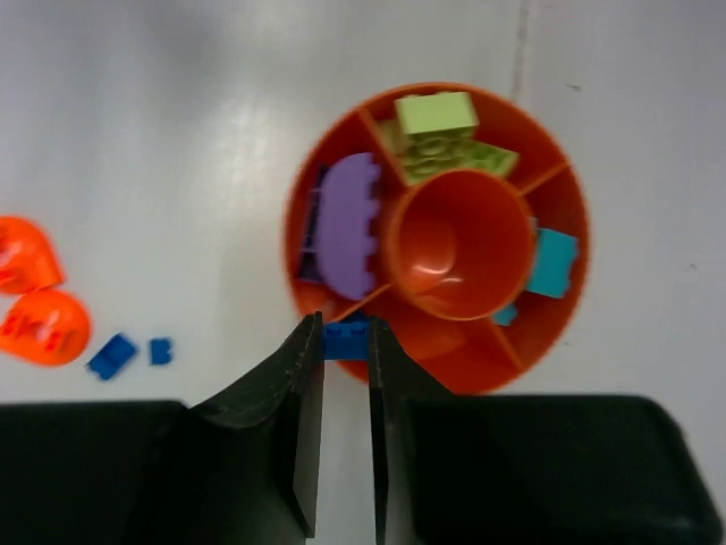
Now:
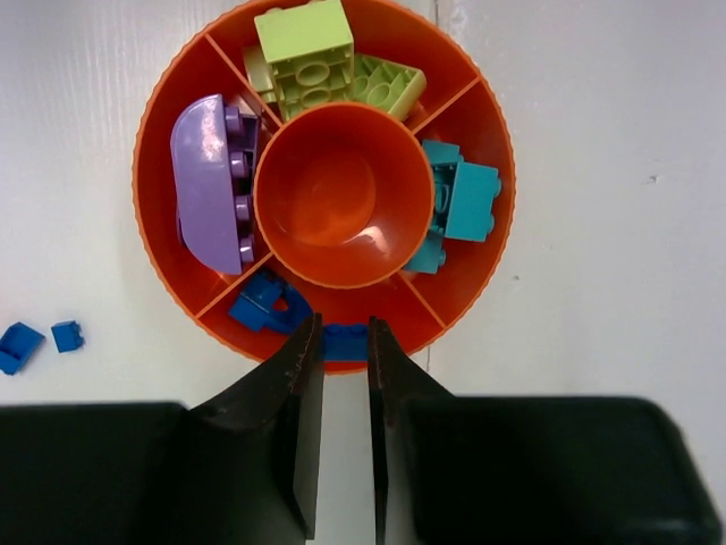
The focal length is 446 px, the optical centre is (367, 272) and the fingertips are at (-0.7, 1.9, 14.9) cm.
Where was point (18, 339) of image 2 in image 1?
[118, 348]
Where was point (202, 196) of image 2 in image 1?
[341, 232]
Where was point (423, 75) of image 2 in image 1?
[518, 157]
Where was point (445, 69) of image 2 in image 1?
[535, 155]
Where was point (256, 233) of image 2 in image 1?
[383, 266]
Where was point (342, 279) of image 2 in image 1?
[448, 313]
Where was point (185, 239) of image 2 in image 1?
[322, 265]
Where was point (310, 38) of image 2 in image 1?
[440, 118]
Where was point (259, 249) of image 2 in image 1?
[380, 280]
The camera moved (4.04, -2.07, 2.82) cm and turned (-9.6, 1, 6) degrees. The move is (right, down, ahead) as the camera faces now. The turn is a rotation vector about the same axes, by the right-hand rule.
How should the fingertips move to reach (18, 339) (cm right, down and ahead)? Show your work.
In image 1: (118, 348)
Lens distortion: small
Corrected for the turn = (118, 348) rotated by (9.6, -1, -6) degrees = (118, 299)
Disparity in x = 118 − 18 = 100 px
Pixels from centre = 118 − 367 = -249 px
Depth = (focal length × move right − pixels from centre × move ahead) ÷ disparity = (446 × 4.04 − (-249) × 2.82) ÷ 100 = (1801.84 − (-702.18)) ÷ 100 = 2504.02 ÷ 100 = 25.0 cm
Right of the camera ≈ -19.9 cm
Down from the camera ≈ 3.8 cm
Offset = (right, down, depth) − fingertips = (-19.9, 3.8, 25.0) − (-0.7, 1.9, 14.9) = (-19.2, 1.9, 10.1) cm
Is that point where the fingertips would close? no
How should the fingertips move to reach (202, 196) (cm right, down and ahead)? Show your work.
In image 1: (341, 232)
Lens distortion: small
Corrected for the turn = (341, 232) rotated by (9.6, -1, -6) degrees = (324, 158)
Disparity in x = 324 − 202 = 122 px
Pixels from centre = 324 − 367 = -43 px
Depth = (focal length × move right − pixels from centre × move ahead) ÷ disparity = (446 × 4.04 − (-43) × 2.82) ÷ 122 = (1801.84 − (-121.26)) ÷ 122 = 1923.1 ÷ 122 = 15.8 cm
Right of the camera = (x − centre x) × depth ÷ focal length = (202 − 367) × 15.8 ÷ 446 = -5.8 cm
Down from the camera = (y − centre y) × depth ÷ focal length = (196 − 272) × 15.8 ÷ 446 = -2.7 cm
Offset = (right, down, depth) − fingertips = (-5.8, -2.7, 15.8) − (-0.7, 1.9, 14.9) = (-5.1, -4.6, 0.9) cm
Is that point where the fingertips would close? no
